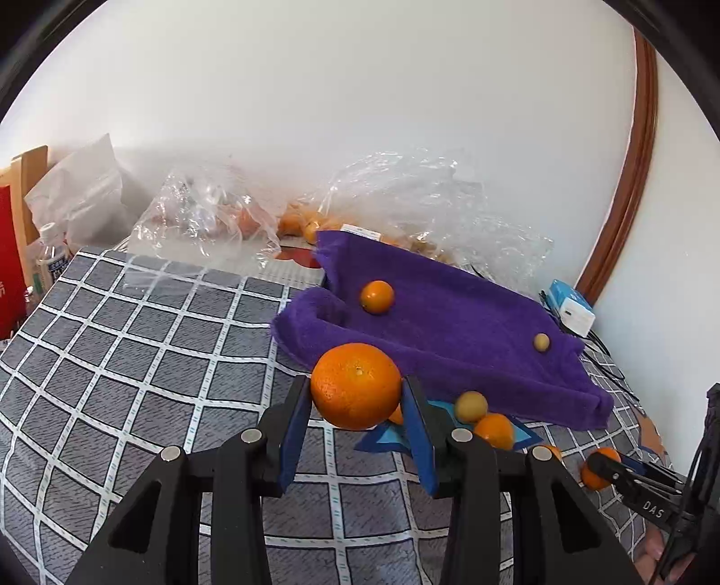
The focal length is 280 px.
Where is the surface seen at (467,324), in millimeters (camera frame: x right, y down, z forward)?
(134, 14, 315)

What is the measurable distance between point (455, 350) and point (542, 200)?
45.5cm

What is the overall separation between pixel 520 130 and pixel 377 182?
328mm

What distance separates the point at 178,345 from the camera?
173 millimetres

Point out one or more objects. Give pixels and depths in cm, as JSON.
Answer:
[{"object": "checked cloth", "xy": [135, 342], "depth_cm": 15.8}]

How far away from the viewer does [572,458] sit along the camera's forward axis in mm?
177

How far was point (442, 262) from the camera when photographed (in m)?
0.389

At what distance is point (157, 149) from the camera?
0.353m

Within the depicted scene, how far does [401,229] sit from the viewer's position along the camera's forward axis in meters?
0.420

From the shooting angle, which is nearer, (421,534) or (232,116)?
(421,534)

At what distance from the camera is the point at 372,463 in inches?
5.90

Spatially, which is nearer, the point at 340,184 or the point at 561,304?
the point at 340,184

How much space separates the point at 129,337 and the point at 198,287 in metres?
0.082

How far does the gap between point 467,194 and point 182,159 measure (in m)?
0.524

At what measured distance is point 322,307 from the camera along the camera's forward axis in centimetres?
20.8

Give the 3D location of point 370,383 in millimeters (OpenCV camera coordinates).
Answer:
(6, 28, 105)

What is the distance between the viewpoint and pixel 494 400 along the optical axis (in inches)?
8.00
